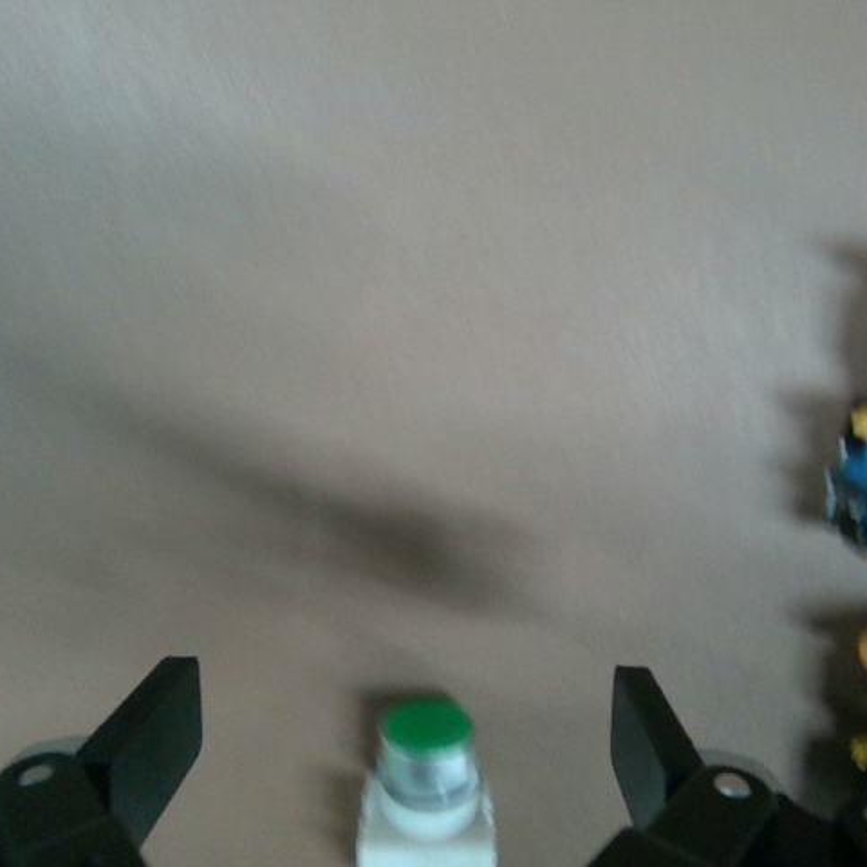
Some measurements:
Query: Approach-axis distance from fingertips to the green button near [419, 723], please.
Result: Measured along the approach axis, the fingertips are short of the green button near [419, 723] by 1.2 inches.
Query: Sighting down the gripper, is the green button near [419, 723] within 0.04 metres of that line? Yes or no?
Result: yes
